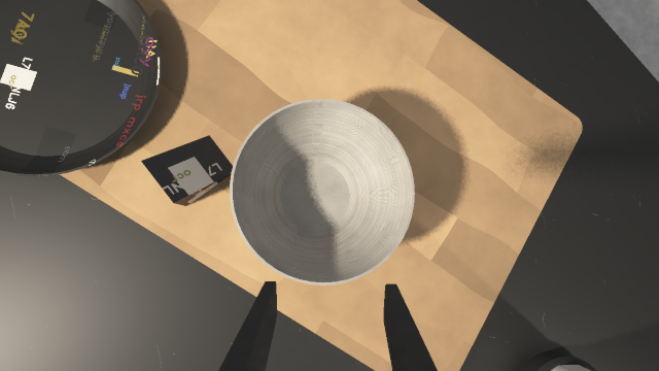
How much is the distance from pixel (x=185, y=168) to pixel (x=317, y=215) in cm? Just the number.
11.8

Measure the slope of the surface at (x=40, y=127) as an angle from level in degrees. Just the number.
0

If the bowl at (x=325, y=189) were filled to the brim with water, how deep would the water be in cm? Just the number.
5.9

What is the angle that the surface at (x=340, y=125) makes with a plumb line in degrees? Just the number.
30

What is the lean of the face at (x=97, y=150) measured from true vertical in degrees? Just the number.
52

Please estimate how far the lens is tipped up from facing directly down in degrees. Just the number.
11

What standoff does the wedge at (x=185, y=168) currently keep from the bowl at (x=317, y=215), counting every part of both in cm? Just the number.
3.6

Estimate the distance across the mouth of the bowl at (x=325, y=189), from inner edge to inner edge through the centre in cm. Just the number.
13.7

